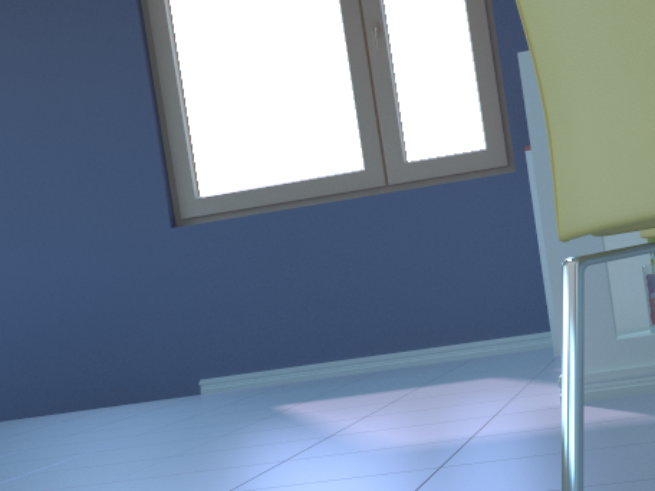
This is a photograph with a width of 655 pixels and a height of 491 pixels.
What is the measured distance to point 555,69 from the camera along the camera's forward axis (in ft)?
3.68

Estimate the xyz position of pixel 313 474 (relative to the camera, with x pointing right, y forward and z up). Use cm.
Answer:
(-3, 231, -42)

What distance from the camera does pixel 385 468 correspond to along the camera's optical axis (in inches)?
88.0

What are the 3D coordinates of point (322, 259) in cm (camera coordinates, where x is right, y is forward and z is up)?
(-2, 528, -6)

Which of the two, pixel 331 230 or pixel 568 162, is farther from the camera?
pixel 331 230

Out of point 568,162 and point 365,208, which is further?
point 365,208

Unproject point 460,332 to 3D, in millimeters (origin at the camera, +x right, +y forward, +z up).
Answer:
(539, 5132, -352)

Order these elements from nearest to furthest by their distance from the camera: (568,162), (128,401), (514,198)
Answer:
(568,162), (514,198), (128,401)

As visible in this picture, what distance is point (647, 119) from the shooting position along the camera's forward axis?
1.01 m

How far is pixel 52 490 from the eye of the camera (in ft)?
8.87

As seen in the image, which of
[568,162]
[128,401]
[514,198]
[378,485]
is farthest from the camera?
[128,401]

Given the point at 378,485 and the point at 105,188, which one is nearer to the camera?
the point at 378,485

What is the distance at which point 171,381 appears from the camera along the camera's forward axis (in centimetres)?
545

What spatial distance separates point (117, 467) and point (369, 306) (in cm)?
237

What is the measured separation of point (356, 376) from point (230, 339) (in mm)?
646

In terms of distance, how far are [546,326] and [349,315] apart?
81 cm

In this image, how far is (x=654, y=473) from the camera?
5.76 feet

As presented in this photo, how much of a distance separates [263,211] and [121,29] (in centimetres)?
97

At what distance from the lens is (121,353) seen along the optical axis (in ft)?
18.1

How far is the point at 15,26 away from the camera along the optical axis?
5.64 meters

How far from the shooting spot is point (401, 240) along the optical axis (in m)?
5.19

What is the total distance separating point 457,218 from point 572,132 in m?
4.04

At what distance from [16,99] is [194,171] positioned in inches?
32.6
